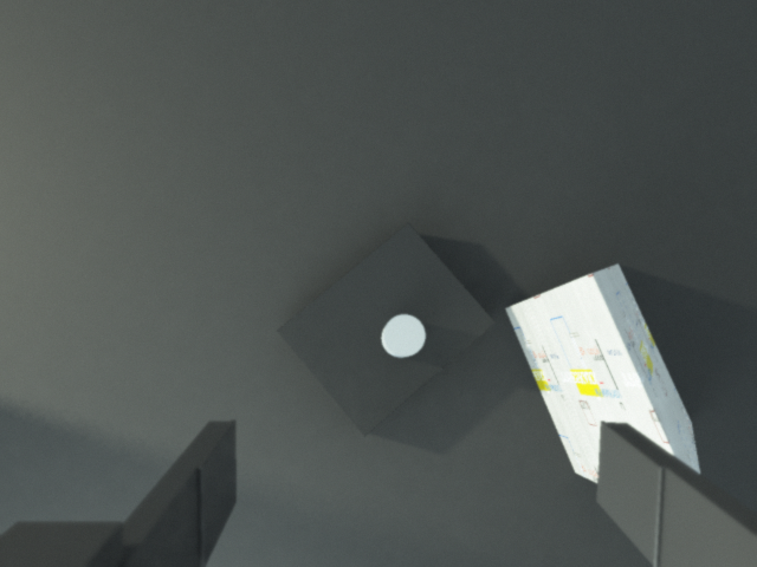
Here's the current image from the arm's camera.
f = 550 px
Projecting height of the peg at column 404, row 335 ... 3 cm
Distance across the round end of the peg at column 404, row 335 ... 3 cm
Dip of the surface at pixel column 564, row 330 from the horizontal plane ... 90 degrees
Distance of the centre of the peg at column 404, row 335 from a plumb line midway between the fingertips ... 5 cm
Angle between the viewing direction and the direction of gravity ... 9 degrees
